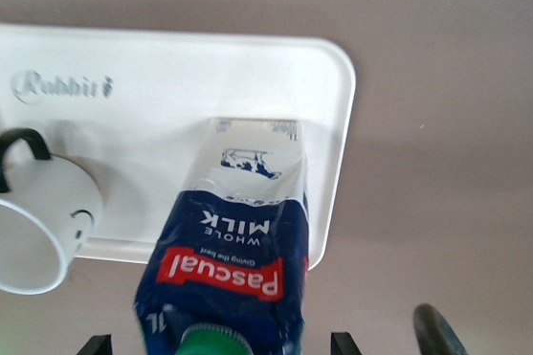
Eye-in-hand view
The approach depth from the fingertips to the tray near column 122, row 102 is about 0.159 m.
Aligning the fingers with the cup near column 17, row 232, as seen in the wrist camera, takes a vertical move of 0.016 m up.
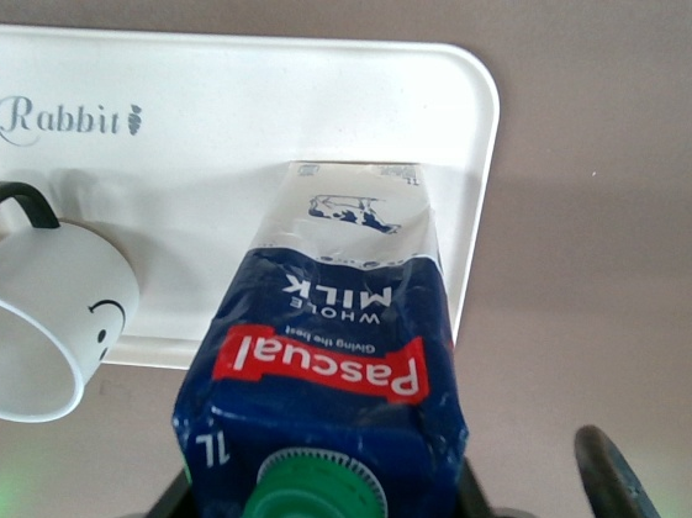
The approach depth from the fingertips to the tray near column 157, row 141 is about 0.121 m.
Aligning the fingers with the tray near column 157, row 141, as seen in the wrist camera, takes a vertical move of 0.135 m up.
